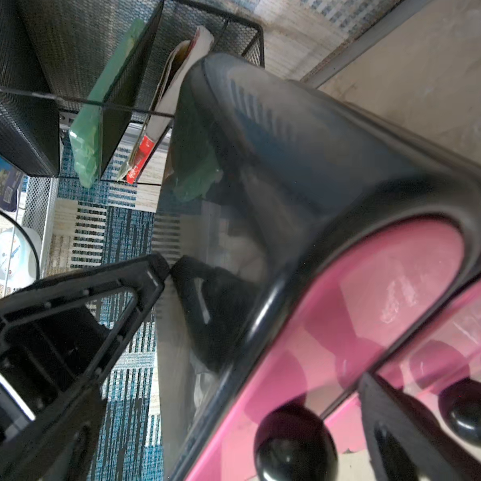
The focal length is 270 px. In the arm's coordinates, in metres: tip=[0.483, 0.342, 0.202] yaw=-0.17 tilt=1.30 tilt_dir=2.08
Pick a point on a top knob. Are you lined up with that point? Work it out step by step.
Top knob: pixel (295, 449)
Spot straight below the gripper: (275, 390)
Error right in the image ≈ 0.003 m
Error up in the image ≈ -0.018 m
Image right, in the arm's axes = (cos(yaw), sin(yaw)) = (cos(-0.17), sin(-0.17)) = (0.986, -0.169)
Image up, in the arm's axes = (-sin(yaw), cos(yaw)) = (0.169, 0.986)
Move = error right × image right + error up × image up = 0.003 × (0.986, -0.169) + (-0.018) × (0.169, 0.986) = (0.000, -0.018) m
Target = tip + move = (0.483, 0.342) + (0.000, -0.018) = (0.483, 0.324) m
Length of the move = √(0.000² + (-0.018)²) = 0.018 m
Lined up (within 0.02 m)? 0.018 < 0.02, so yes
